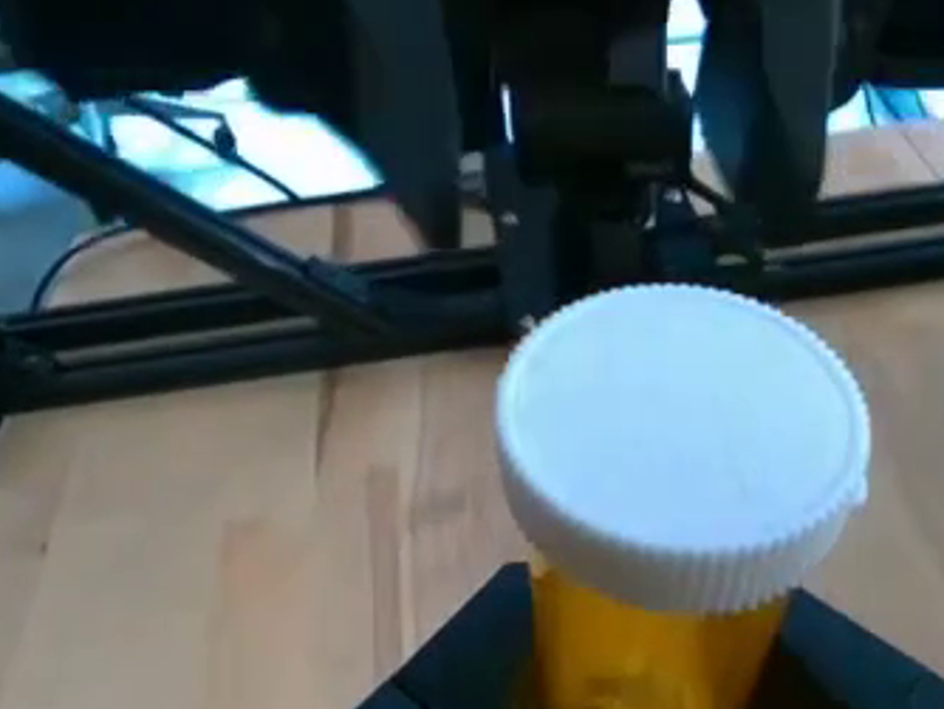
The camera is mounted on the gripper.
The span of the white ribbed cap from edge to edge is 25 mm.
